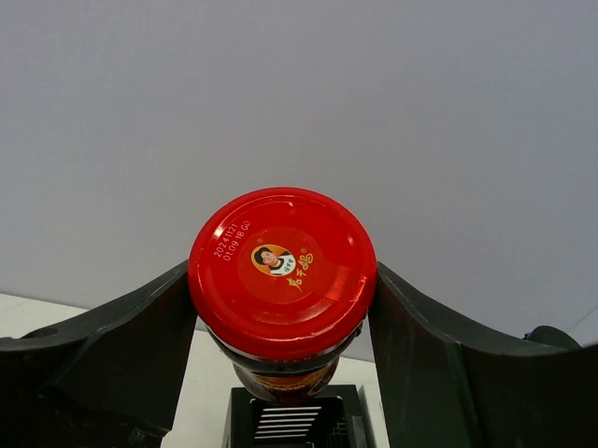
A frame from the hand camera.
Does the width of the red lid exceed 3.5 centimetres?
Yep.
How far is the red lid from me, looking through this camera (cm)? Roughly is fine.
12 centimetres.
